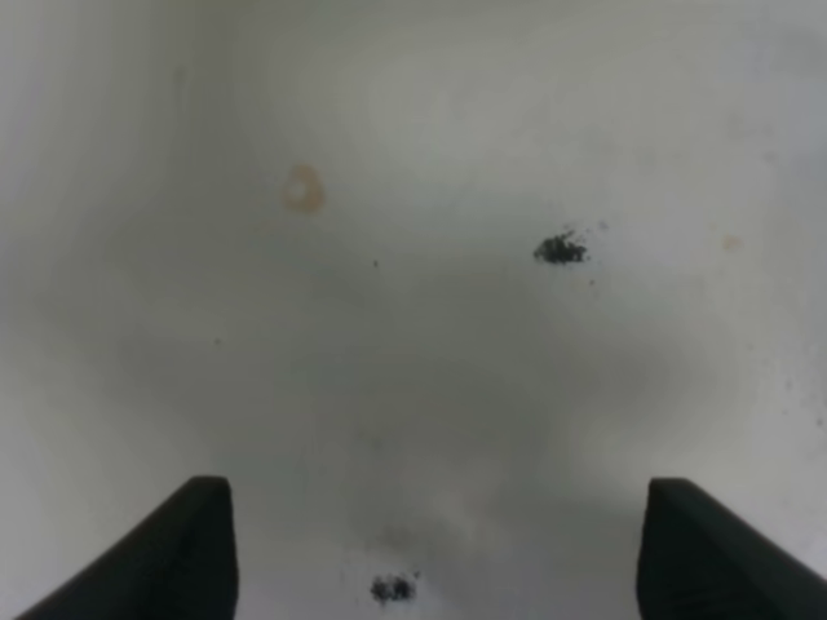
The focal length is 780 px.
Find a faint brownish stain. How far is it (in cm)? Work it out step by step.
Location: (304, 189)
Edge pixels: (299, 211), (312, 167)
Size in pixels = sqrt((312 - 299)^2 + (211 - 167)^2) = 46 px
True size: about 1.1 cm
Depth = focal length * true size / size in pixels = 780 * 1.1 / 46 = 18.7 cm
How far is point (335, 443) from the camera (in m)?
0.19
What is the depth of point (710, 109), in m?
0.17
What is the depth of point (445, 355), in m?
0.18
